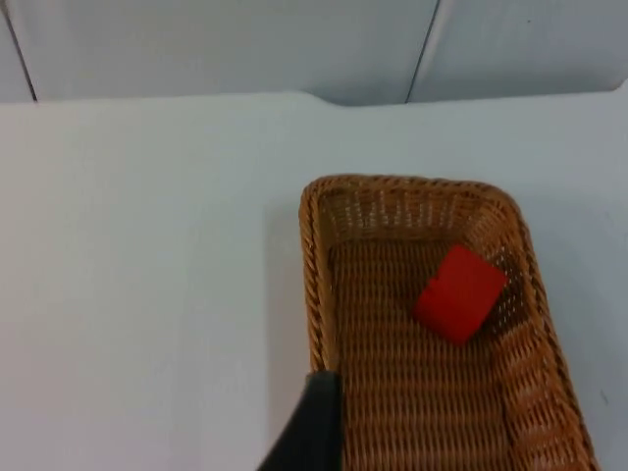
### Give the 3D distance separating the point at (196, 445) and the point at (278, 429). (in m)
0.059 m

### The point at (315, 400) is how far from the camera? (in m)
0.130 m

### At which pixel can you see the cube, and how far away, in m?
(460, 293), 0.448 m

